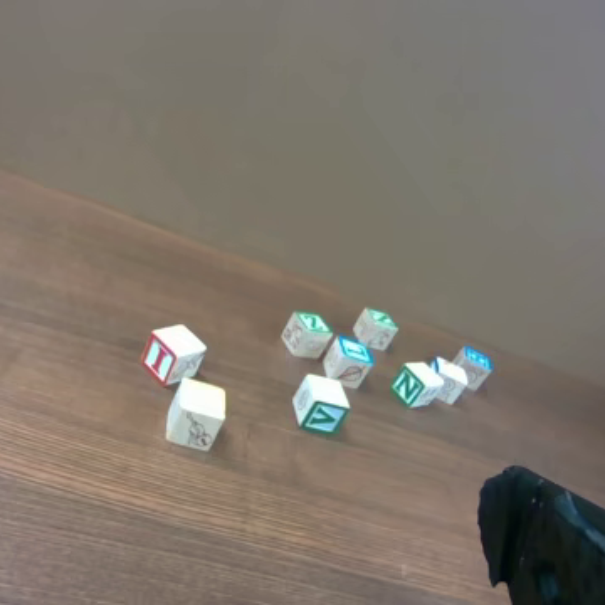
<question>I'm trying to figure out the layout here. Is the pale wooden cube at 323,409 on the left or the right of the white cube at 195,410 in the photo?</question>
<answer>right</answer>
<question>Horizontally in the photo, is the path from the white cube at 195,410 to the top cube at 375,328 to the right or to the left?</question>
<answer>right</answer>
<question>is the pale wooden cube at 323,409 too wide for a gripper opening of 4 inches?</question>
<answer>nope</answer>
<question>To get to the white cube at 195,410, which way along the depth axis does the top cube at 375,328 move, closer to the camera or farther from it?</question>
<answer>closer</answer>
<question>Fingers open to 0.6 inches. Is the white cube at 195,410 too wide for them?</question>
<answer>yep</answer>
